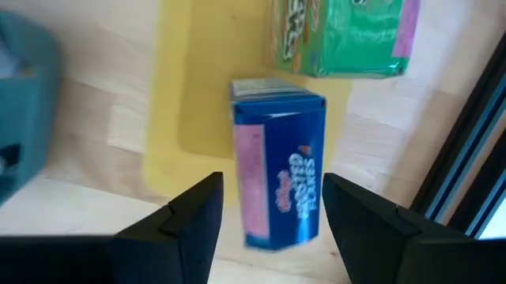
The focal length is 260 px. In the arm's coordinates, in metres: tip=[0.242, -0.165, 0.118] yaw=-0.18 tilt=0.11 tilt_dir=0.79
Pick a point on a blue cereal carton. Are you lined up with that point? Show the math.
Blue cereal carton: at (281, 165)
Where the gripper would land: (277, 184)
Error right in the image ≈ 0.002 m
Error up in the image ≈ 0.008 m
Image right, in the arm's axes = (cos(yaw), sin(yaw)) = (cos(-0.18), sin(-0.18)) = (0.984, -0.179)
Image up, in the arm's axes = (-sin(yaw), cos(yaw)) = (0.179, 0.984)
Move = error right × image right + error up × image up = 0.002 × (0.984, -0.179) + 0.008 × (0.179, 0.984) = (0.003, 0.008) m
Target = tip + move = (0.242, -0.165) + (0.003, 0.008) = (0.245, -0.157) m
Length of the move = √(0.003² + 0.008²) = 0.009 m
Lined up (within 0.02 m)? 0.009 < 0.02, so yes
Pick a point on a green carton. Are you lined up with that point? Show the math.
Green carton: at (340, 35)
Where the gripper would land: (277, 184)
Error right in the image ≈ 0.024 m
Error up in the image ≈ 0.059 m
Image right, in the arm's axes = (cos(yaw), sin(yaw)) = (cos(-0.18), sin(-0.18)) = (0.984, -0.179)
Image up, in the arm's axes = (-sin(yaw), cos(yaw)) = (0.179, 0.984)
Move = error right × image right + error up × image up = 0.024 × (0.984, -0.179) + 0.059 × (0.179, 0.984) = (0.034, 0.054) m
Target = tip + move = (0.242, -0.165) + (0.034, 0.054) = (0.276, -0.111) m
Length of the move = √(0.034² + 0.054²) = 0.064 m
Lined up (within 0.02 m)? 0.064 ≥ 0.02, so no
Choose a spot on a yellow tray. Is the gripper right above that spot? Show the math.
Yellow tray: at (171, 94)
Where the gripper would land: (277, 184)
Error right in the image ≈ -0.074 m
Error up in the image ≈ 0.026 m
Image right, in the arm's axes = (cos(yaw), sin(yaw)) = (cos(-0.18), sin(-0.18)) = (0.984, -0.179)
Image up, in the arm's axes = (-sin(yaw), cos(yaw)) = (0.179, 0.984)
Move = error right × image right + error up × image up = -0.074 × (0.984, -0.179) + 0.026 × (0.179, 0.984) = (-0.068, 0.039) m
Target = tip + move = (0.242, -0.165) + (-0.068, 0.039) = (0.174, -0.126) m
Length of the move = √((-0.068)² + 0.039²) = 0.078 m
Lined up (within 0.02 m)? 0.078 ≥ 0.02, so no
